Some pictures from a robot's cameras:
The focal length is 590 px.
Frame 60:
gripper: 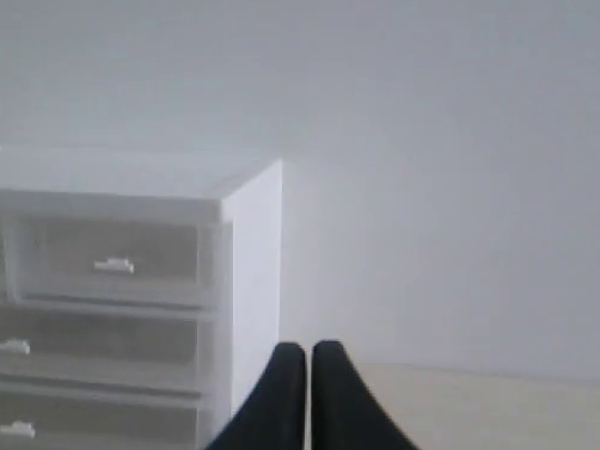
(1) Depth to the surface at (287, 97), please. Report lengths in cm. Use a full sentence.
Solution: The distance between the lens and the surface at (287, 97) is 63.8 centimeters.
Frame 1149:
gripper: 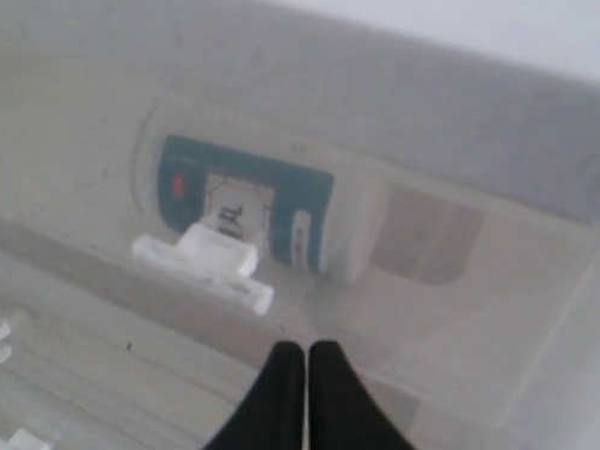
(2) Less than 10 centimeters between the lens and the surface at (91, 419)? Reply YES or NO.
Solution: NO
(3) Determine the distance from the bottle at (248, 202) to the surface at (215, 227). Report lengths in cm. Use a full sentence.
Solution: The Euclidean distance from the bottle at (248, 202) to the surface at (215, 227) measures 1.1 centimeters.
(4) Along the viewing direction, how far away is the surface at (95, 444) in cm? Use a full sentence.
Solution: The estimated depth of the surface at (95, 444) from the camera is 20.6 centimeters.
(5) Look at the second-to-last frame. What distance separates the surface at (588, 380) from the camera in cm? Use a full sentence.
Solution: The surface at (588, 380) appears at a camera distance of 65.2 centimeters.
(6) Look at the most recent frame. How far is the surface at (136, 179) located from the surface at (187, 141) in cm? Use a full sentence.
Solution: Taking depth into account, the surface at (136, 179) and the surface at (187, 141) are 1.8 centimeters apart.
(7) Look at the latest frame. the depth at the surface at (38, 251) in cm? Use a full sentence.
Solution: The camera's distance to the surface at (38, 251) comes out to 15.7 centimeters.
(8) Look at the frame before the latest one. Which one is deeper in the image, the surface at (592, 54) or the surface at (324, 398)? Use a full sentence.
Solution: Of the surface at (324, 398) and the surface at (592, 54), the more remote from the camera is the surface at (592, 54).
